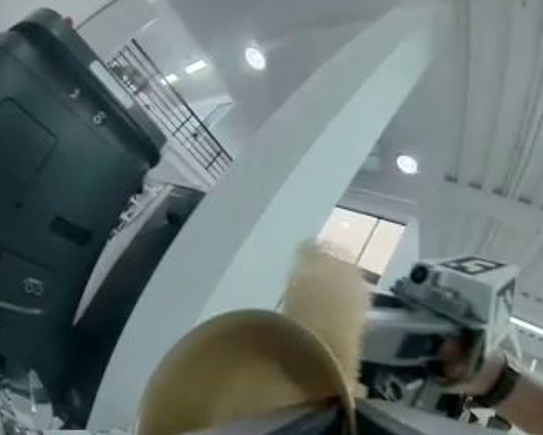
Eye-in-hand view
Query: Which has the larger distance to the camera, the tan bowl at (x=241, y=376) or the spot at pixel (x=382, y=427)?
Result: The tan bowl at (x=241, y=376).
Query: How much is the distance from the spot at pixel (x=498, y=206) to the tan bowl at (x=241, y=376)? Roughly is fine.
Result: 246 cm.
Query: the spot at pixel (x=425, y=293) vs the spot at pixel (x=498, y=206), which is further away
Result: The spot at pixel (x=498, y=206).
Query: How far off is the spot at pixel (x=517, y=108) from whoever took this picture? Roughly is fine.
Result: 110 cm.
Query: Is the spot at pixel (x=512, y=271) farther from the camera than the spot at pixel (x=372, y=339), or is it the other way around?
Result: The spot at pixel (x=512, y=271).
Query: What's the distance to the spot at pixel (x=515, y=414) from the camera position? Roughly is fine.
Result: 11 cm.
